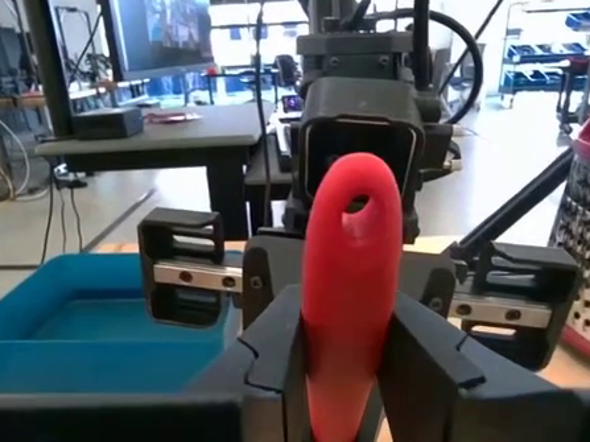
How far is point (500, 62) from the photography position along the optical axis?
4.469 m

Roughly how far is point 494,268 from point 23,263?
9.715ft

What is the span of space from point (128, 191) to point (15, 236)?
38.42 inches

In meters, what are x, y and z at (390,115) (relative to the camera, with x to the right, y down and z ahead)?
(0.037, -0.041, 0.166)

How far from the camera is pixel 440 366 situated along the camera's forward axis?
6.4cm

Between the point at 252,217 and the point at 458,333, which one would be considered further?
the point at 252,217

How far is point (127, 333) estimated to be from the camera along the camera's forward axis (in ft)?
1.601

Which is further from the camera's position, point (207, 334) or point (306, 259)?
point (207, 334)

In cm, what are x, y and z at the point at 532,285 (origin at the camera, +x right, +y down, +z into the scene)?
(10.1, 2.7, 18.1)

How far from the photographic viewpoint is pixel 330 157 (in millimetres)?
176

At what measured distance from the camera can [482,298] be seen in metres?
0.178

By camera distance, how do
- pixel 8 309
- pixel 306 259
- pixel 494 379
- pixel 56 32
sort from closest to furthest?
pixel 494 379 < pixel 306 259 < pixel 8 309 < pixel 56 32

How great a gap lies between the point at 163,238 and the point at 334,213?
0.136m

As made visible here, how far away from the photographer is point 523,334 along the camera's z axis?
0.188 m

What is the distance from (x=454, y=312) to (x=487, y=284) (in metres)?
0.019

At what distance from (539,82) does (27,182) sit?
5.183 meters

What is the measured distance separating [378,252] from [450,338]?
0.063ft

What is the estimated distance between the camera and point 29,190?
12.875 feet

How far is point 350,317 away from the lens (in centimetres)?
8.3

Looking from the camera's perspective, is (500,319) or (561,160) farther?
(561,160)

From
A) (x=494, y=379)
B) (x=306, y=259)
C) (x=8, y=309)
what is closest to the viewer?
(x=494, y=379)

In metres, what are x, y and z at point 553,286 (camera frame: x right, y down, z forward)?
(0.105, 0.027, 0.173)

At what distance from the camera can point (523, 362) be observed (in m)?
0.187
